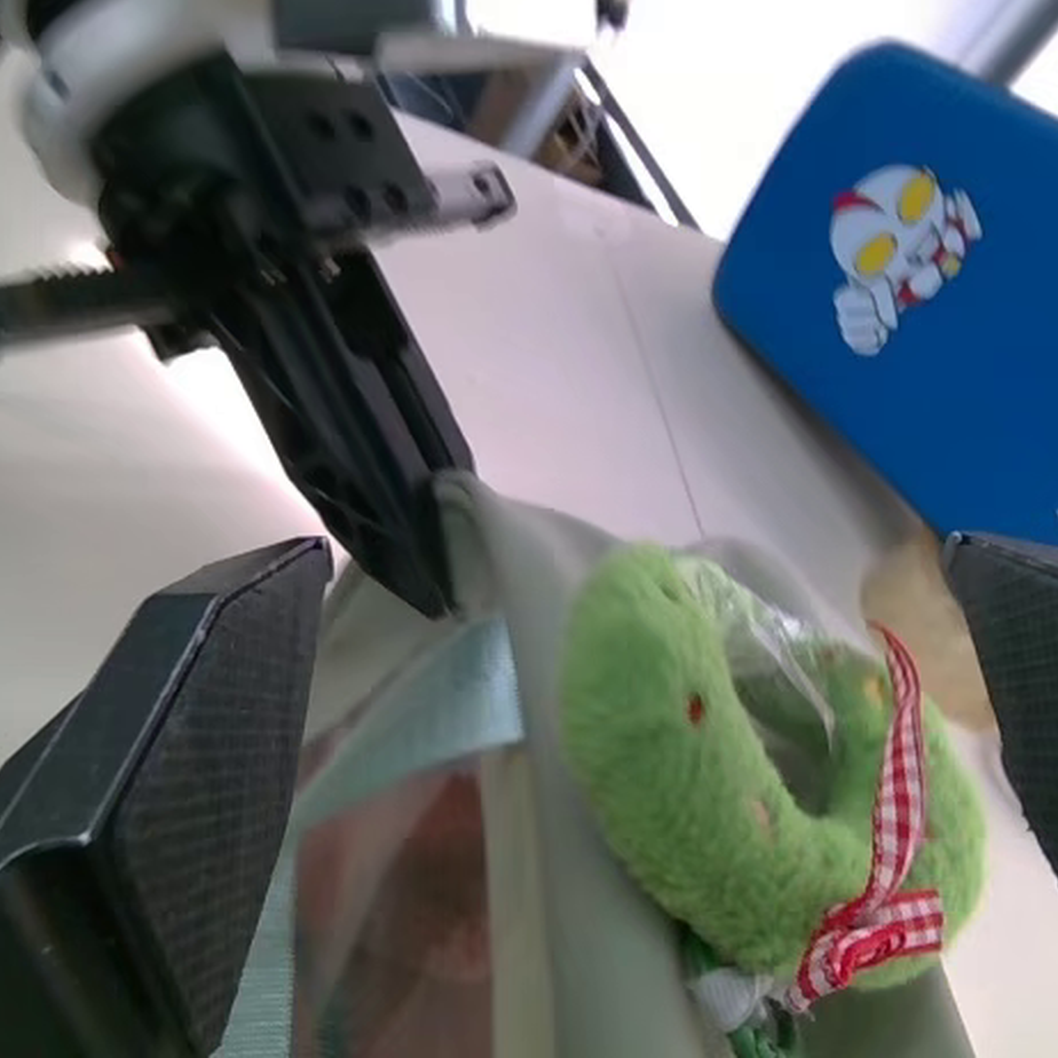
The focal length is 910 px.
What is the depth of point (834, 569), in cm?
50.2
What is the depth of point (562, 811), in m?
0.114
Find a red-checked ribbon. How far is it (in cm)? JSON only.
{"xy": [882, 926], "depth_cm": 10.6}
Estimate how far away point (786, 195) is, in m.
0.569
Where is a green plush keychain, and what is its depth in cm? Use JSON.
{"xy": [775, 880], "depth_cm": 10.3}
